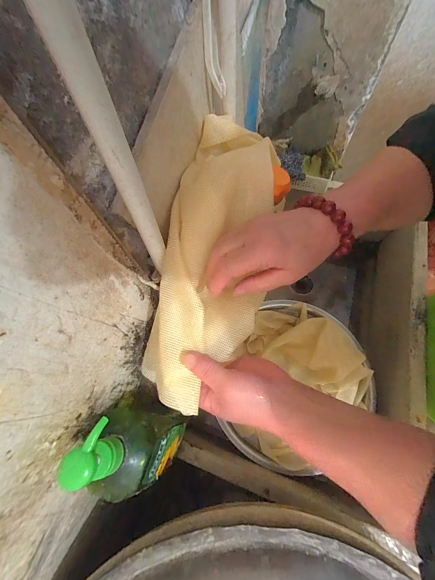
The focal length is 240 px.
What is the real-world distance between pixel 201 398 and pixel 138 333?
13.1 centimetres

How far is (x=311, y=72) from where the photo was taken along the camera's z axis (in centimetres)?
51.3

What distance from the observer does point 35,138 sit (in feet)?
0.439

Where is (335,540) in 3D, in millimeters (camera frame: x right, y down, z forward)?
(134, 284, 271)

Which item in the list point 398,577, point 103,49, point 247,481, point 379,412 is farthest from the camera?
point 379,412

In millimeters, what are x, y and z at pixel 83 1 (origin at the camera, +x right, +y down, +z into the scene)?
(-86, -184, 152)

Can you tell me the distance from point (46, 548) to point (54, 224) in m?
0.365

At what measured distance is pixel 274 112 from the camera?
0.601 meters

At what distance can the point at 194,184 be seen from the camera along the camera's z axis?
0.914ft

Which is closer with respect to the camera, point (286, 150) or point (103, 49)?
point (103, 49)

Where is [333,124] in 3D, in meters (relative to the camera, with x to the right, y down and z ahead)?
(0.284, -0.405, 0.586)

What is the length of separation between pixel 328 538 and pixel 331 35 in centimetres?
79.4

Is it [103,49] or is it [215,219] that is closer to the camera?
[103,49]

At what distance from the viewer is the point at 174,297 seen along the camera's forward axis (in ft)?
0.845

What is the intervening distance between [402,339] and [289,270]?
0.597 meters

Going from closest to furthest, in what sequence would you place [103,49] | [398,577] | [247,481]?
[103,49], [398,577], [247,481]

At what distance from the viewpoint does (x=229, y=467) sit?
1.437 feet

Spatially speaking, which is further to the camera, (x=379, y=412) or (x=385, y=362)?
(x=385, y=362)

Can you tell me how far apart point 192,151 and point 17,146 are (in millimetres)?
221

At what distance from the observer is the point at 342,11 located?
16.81 inches

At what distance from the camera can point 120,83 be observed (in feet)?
0.649

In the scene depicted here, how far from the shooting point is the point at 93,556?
42.7 centimetres

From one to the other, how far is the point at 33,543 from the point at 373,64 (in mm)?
895
